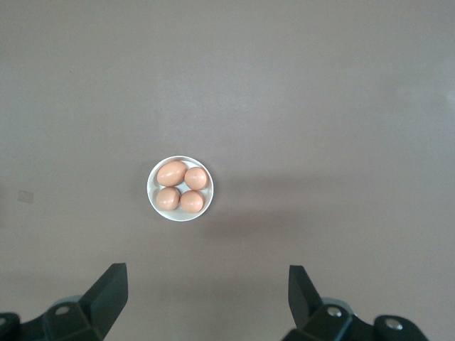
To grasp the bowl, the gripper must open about 119 mm.
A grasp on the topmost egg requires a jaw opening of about 48 mm.
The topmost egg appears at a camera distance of 495 mm.
